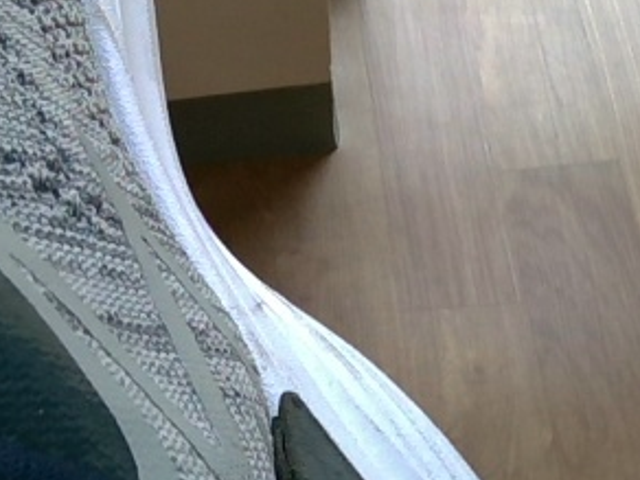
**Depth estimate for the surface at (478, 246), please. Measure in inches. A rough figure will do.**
Close to 31 in.

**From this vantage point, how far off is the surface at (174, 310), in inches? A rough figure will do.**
About 3 in.

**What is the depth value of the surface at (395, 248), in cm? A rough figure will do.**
Roughly 80 cm from the viewpoint.

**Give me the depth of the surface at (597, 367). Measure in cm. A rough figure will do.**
Depth: 73 cm.

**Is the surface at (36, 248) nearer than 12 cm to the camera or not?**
yes

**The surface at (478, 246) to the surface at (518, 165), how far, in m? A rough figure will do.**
approx 0.09 m

